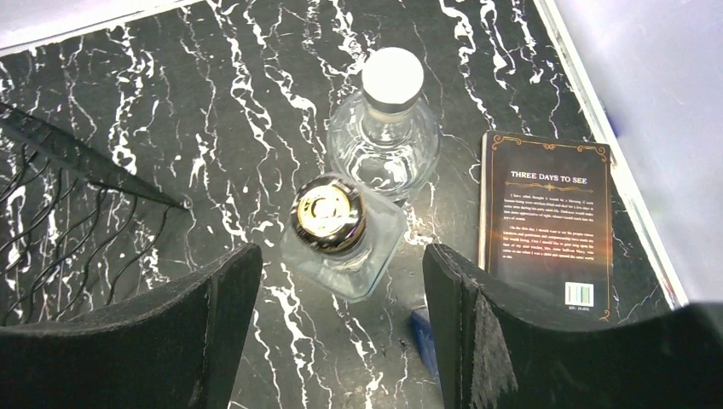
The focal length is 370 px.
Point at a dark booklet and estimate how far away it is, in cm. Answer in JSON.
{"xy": [546, 229], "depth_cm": 40.1}
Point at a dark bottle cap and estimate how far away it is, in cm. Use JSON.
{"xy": [327, 208], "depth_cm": 13.6}
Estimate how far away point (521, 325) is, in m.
0.066
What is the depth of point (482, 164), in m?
0.419
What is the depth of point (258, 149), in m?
0.433
